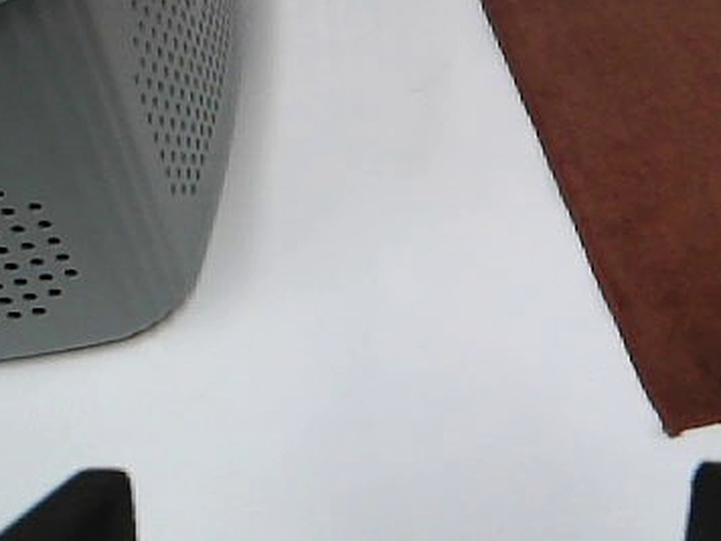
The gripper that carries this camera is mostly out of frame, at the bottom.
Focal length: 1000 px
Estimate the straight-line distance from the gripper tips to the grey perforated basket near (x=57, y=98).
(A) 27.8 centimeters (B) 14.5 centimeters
(A) 27.8 centimeters
